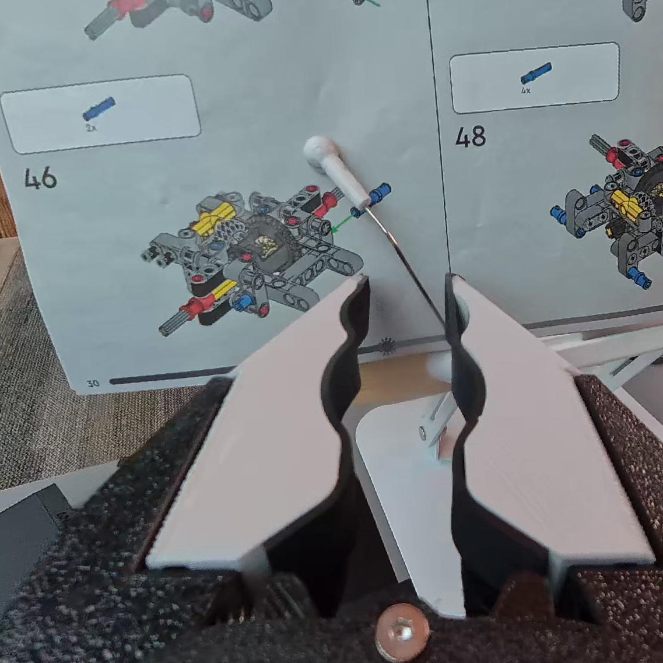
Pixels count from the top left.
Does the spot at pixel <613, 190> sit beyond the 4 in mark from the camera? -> Yes
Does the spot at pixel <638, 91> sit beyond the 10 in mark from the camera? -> No
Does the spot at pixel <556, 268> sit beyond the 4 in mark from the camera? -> Yes
